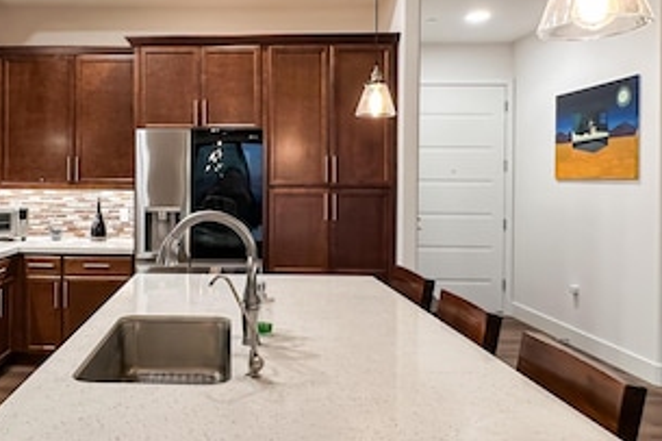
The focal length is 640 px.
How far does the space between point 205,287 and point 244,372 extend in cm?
114

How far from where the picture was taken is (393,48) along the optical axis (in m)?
4.63

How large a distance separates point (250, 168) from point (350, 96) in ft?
2.77

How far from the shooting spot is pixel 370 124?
460 cm

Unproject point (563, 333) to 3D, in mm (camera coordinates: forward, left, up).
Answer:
(6016, -1918, -985)

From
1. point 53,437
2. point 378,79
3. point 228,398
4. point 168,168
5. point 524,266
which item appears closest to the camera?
point 53,437

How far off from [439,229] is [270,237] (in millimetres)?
2789

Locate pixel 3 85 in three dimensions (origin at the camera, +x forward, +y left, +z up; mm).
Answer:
(4454, 2452, 1016)

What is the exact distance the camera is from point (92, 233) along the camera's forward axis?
15.4ft

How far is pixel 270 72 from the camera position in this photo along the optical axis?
177 inches

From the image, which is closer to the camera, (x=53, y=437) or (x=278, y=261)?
(x=53, y=437)

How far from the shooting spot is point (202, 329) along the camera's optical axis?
1.93m

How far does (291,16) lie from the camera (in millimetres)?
5087

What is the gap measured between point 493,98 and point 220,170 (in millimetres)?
3491

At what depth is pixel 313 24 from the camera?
5.09 m

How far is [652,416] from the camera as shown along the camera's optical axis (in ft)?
13.6

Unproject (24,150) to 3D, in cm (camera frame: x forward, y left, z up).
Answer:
(448, 230, 53)

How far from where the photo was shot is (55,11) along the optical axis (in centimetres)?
477

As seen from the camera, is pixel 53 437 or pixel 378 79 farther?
pixel 378 79

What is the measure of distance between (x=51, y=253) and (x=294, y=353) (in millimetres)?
3142

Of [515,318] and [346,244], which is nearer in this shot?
[346,244]

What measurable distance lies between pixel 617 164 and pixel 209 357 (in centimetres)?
408

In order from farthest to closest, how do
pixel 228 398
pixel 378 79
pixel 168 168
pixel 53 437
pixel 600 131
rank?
pixel 600 131
pixel 168 168
pixel 378 79
pixel 228 398
pixel 53 437
